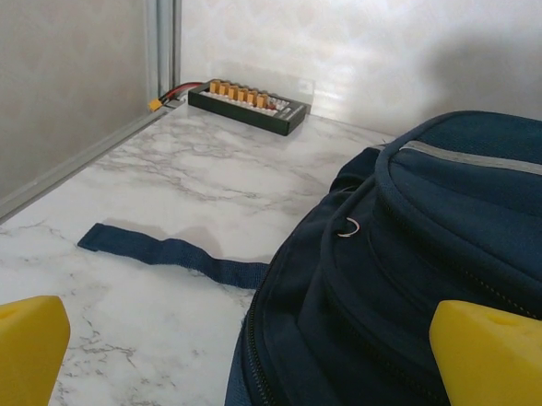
my fingertips and the dark strap at [104, 238], less than 0.3 m apart? (Y/N)
=> Y
